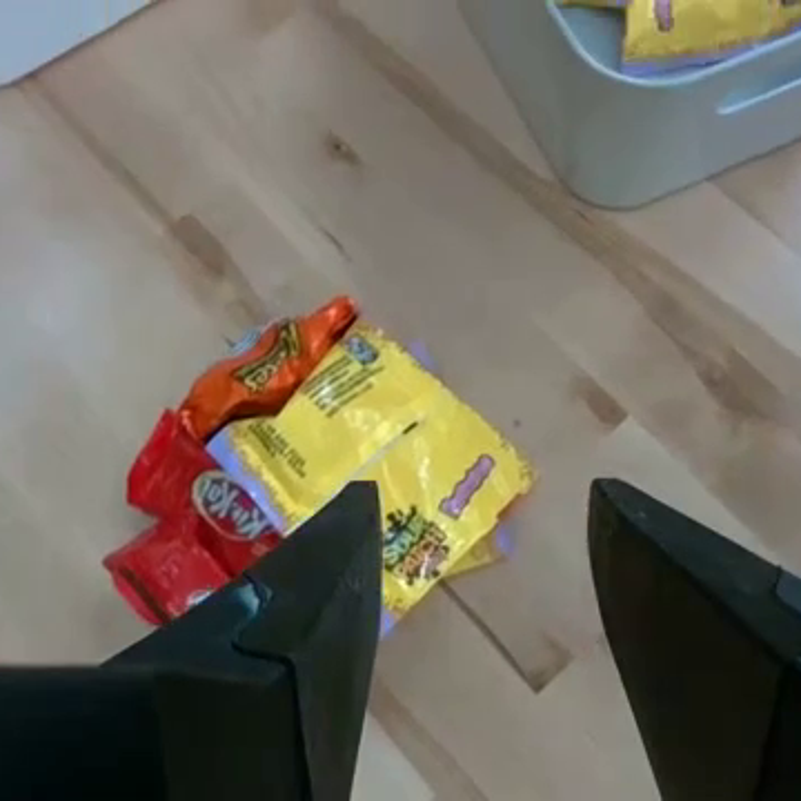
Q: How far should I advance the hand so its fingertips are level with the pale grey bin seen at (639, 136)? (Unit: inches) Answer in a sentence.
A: The axial distance from the jaws to the pale grey bin seen at (639, 136) is 5.5 inches.
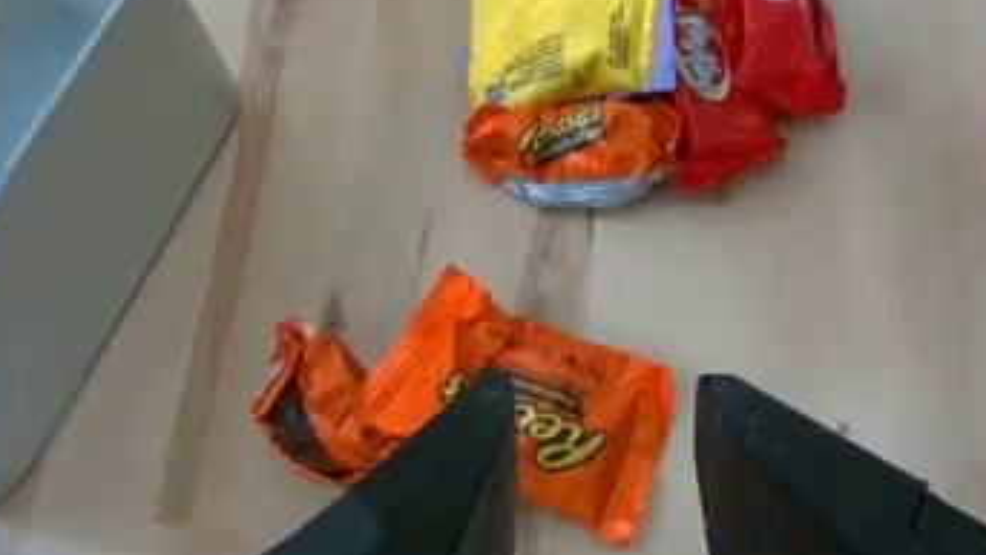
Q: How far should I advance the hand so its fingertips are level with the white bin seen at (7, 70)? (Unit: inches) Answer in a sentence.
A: The axial distance from the jaws to the white bin seen at (7, 70) is 10.9 inches.
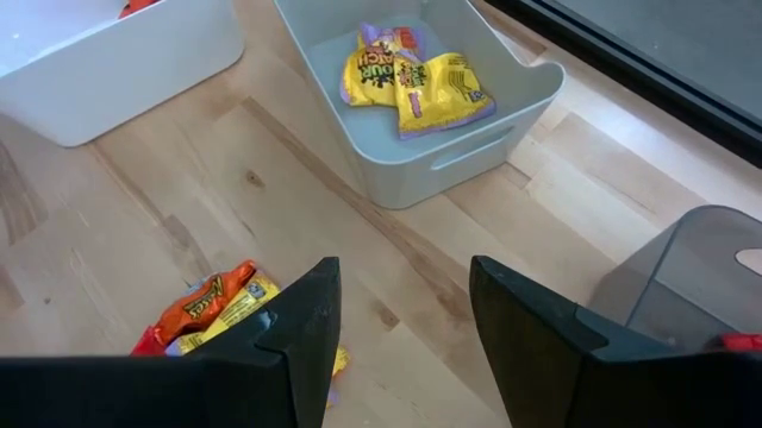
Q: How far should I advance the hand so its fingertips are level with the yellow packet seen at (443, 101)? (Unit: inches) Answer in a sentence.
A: The axial distance from the jaws to the yellow packet seen at (443, 101) is 8.3 inches.
